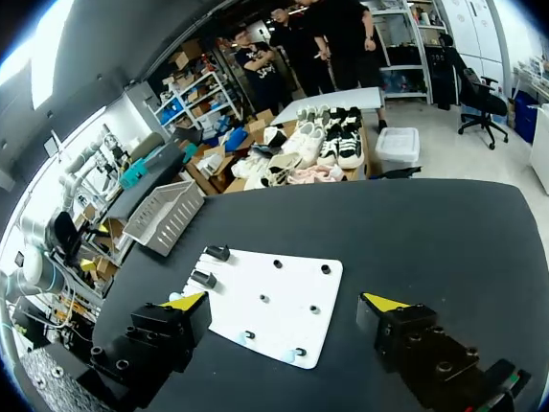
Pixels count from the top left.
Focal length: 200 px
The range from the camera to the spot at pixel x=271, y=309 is 26 centimeters.
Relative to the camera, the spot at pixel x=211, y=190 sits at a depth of 170 centimeters.
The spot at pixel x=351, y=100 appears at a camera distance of 131 centimeters.
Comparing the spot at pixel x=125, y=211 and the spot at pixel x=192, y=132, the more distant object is the spot at pixel x=192, y=132.
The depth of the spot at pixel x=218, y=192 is 191 centimeters.
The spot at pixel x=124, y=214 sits 119 centimeters from the camera.
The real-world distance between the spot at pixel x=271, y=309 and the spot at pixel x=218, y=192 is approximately 175 centimeters.
